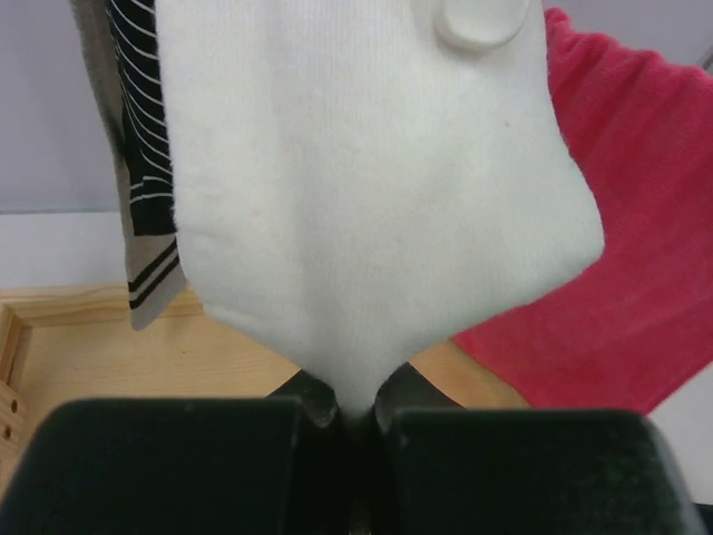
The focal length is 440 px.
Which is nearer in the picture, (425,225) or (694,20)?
(425,225)

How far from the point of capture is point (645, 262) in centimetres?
29.9

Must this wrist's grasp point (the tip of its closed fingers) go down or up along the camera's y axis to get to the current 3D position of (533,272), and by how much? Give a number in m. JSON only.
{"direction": "up", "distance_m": 0.018}

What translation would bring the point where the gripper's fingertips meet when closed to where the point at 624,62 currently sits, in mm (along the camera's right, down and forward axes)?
(159, -143, 111)

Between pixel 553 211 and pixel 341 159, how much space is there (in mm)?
38

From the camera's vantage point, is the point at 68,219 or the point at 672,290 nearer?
the point at 672,290

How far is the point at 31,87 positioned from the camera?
1.373 ft

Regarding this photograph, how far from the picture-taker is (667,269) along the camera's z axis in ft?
0.95

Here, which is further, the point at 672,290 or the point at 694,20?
the point at 694,20

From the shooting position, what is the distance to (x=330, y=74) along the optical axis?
0.07m

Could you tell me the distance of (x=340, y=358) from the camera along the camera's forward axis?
0.271 ft

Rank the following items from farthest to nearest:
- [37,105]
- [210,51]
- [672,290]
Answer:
[37,105], [672,290], [210,51]

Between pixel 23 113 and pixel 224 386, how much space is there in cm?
34.2

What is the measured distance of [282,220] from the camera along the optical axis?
7.7 cm

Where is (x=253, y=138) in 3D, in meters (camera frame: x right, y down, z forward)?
(-0.018, -0.022, 0.073)

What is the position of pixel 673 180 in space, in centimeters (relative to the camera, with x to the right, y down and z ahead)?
(19.1, -5.5, 26.6)

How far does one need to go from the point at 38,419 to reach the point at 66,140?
289 mm

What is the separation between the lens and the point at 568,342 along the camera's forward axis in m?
0.38

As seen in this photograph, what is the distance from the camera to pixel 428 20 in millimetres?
68

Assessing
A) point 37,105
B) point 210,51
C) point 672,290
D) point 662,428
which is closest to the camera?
point 210,51

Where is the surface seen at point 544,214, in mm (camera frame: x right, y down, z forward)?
(32, -10, 76)

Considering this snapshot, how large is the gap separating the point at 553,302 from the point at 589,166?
0.393 ft

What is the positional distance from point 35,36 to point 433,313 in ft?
1.59

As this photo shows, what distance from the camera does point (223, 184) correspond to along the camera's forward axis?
7.5 cm

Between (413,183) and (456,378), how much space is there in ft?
1.47

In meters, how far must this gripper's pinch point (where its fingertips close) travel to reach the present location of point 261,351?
0.34

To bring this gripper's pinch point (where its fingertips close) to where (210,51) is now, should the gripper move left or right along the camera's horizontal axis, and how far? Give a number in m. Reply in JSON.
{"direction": "left", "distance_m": 0.023}
